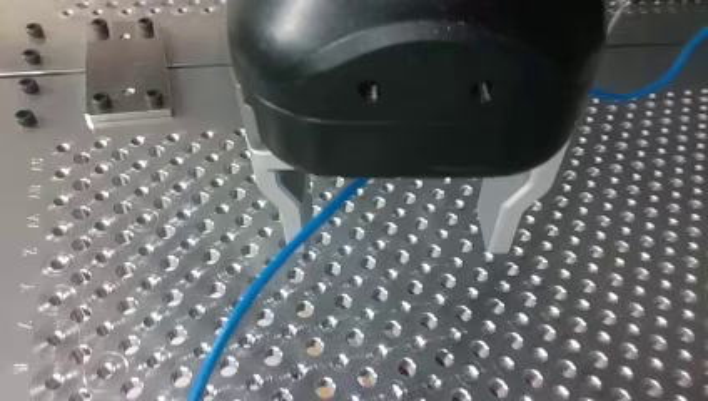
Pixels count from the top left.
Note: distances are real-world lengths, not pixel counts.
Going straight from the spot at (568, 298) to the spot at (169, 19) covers 34.0 centimeters.
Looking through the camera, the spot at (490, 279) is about 28.2 centimeters away.
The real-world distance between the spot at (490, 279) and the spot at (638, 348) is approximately 8.4 centimeters.
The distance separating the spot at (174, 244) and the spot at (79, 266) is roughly 4.4 centimeters.
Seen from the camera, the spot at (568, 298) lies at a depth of 28.3 centimeters.
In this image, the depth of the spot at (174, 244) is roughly 26.4 centimeters.
